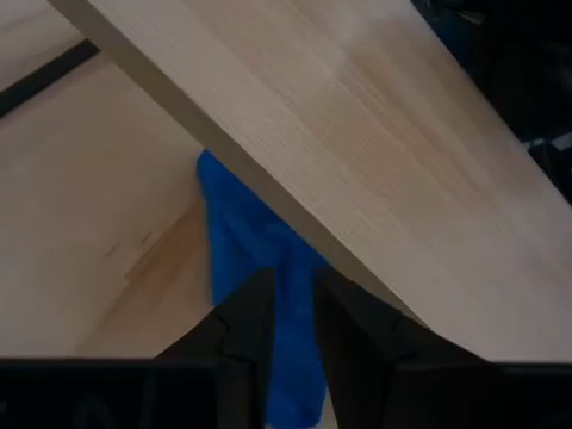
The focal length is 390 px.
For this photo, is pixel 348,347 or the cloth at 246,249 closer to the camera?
Pixel 348,347
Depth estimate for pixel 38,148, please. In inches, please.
8.3 in
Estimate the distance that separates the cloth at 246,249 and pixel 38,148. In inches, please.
5.5 in
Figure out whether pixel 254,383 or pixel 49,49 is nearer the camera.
Pixel 254,383
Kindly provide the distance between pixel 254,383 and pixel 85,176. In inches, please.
8.1 in
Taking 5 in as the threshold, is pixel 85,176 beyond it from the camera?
Yes
